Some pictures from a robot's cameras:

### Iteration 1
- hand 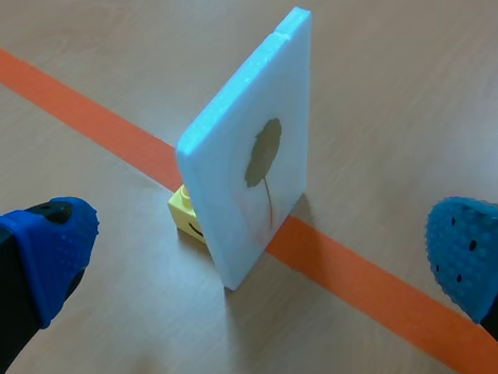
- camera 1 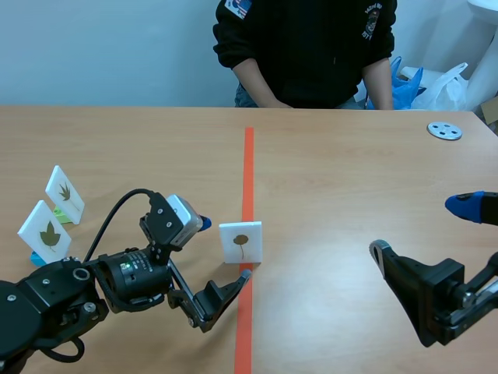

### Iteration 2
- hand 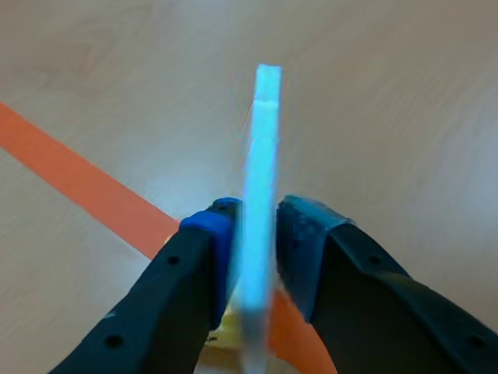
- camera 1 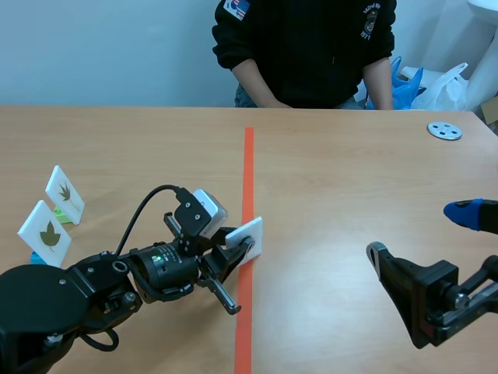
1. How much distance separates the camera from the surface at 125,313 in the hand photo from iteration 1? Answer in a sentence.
The distance between the lens and the surface at 125,313 in the hand photo from iteration 1 is 15.5 centimetres.
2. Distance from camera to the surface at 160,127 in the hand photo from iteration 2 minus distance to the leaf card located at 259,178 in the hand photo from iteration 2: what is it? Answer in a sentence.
Measured from the camera, the surface at 160,127 in the hand photo from iteration 2 sits behind the leaf card located at 259,178 in the hand photo from iteration 2 by 11.0 centimetres.
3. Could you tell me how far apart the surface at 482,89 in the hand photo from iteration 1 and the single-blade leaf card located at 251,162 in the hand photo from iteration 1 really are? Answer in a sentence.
As the crow flies, the surface at 482,89 in the hand photo from iteration 1 to the single-blade leaf card located at 251,162 in the hand photo from iteration 1 is 15.8 centimetres.
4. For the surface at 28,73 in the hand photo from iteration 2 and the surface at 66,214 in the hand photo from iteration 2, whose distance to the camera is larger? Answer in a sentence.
Given the surface at 28,73 in the hand photo from iteration 2 and the surface at 66,214 in the hand photo from iteration 2, the farther one from the lens is the surface at 28,73 in the hand photo from iteration 2.
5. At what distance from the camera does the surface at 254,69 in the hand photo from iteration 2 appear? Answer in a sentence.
The z-distance from the camera to the surface at 254,69 in the hand photo from iteration 2 is 23.4 centimetres.
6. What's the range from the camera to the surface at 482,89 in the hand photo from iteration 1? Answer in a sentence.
The z-distance from the camera to the surface at 482,89 in the hand photo from iteration 1 is 21.8 centimetres.
